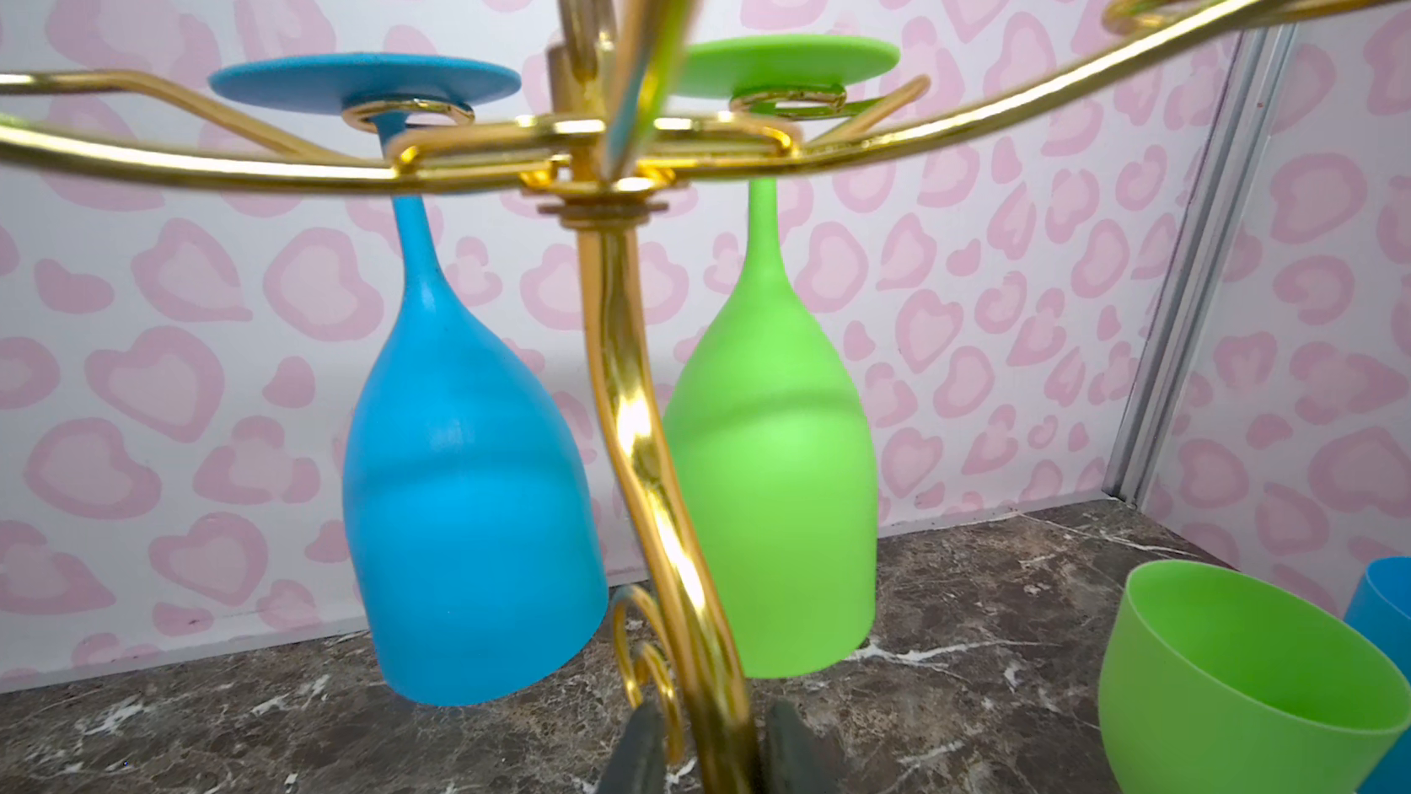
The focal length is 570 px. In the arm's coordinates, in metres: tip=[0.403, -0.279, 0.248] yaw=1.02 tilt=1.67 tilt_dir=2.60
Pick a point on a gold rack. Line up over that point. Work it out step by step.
Gold rack: at (598, 154)
Where the gripper would land: below the image
Offset right in the image ≈ -0.015 m
Offset up in the image ≈ 0.002 m
Image right, in the arm's axes = (cos(yaw), sin(yaw)) = (cos(1.02), sin(1.02)) = (0.523, 0.852)
Image up, in the arm's axes = (-sin(yaw), cos(yaw)) = (-0.852, 0.523)
Move = offset right × image right + offset up × image up = -0.015 × (0.523, 0.852) + 0.002 × (-0.852, 0.523) = (-0.010, -0.012) m
Target = tip + move = (0.403, -0.279) + (-0.010, -0.012) = (0.393, -0.291) m
Distance to move = √((-0.010)² + (-0.012)²) = 0.016 m
Already lined up (within 0.02 m)? 0.016 < 0.02, so yes
